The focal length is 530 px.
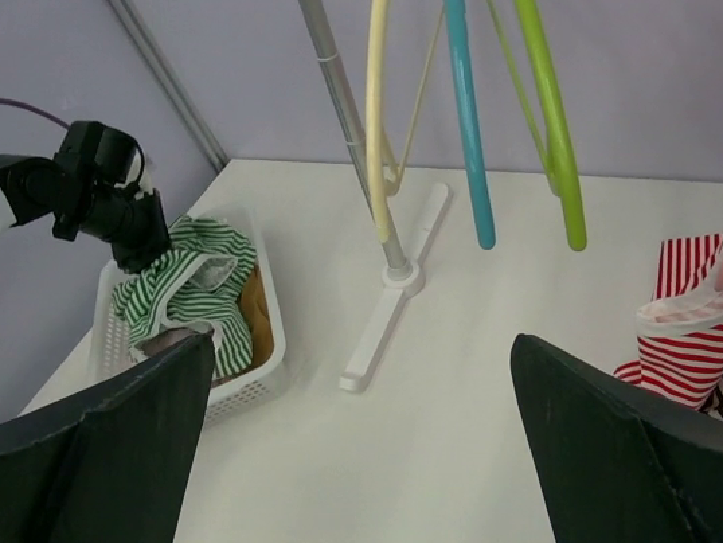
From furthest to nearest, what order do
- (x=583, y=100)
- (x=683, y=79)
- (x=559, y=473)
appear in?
(x=583, y=100) > (x=683, y=79) > (x=559, y=473)

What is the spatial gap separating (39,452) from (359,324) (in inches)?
26.06

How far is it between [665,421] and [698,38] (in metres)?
0.658

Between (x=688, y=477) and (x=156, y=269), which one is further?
(x=156, y=269)

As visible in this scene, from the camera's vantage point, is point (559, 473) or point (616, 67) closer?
point (559, 473)

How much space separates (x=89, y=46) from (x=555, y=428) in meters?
0.999

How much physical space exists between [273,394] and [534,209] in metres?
0.454

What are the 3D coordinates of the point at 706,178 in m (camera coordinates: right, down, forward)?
(0.469, -0.127, 0.705)

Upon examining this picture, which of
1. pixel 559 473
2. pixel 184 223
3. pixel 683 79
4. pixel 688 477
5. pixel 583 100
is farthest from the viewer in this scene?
pixel 184 223

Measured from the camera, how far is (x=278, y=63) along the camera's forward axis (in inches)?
34.31

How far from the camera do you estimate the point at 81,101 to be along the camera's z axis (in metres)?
0.881

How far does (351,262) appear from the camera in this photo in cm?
81.5

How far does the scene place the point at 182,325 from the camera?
26.28 inches

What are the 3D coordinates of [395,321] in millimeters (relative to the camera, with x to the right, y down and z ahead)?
(46, 68, 707)

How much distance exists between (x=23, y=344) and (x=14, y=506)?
3.108ft

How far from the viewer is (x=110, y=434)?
90mm

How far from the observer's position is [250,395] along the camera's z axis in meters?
0.645

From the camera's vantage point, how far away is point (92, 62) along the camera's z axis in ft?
2.907

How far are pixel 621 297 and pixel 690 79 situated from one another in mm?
269

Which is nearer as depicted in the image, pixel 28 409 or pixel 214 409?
pixel 214 409

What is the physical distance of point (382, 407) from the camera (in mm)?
635

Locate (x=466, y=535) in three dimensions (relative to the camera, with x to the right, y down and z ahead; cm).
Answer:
(10.4, 26.0, 51.1)

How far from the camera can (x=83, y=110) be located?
2.910 feet
